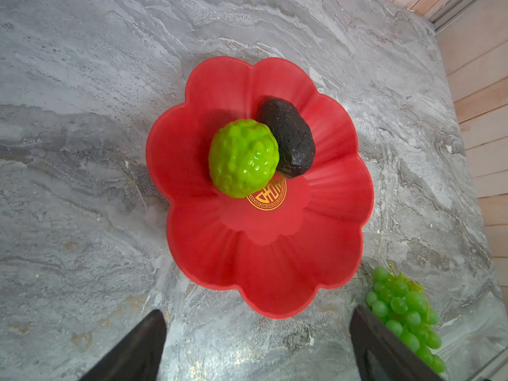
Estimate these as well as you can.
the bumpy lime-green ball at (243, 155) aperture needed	6.7 cm
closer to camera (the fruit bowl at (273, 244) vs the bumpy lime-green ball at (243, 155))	The bumpy lime-green ball
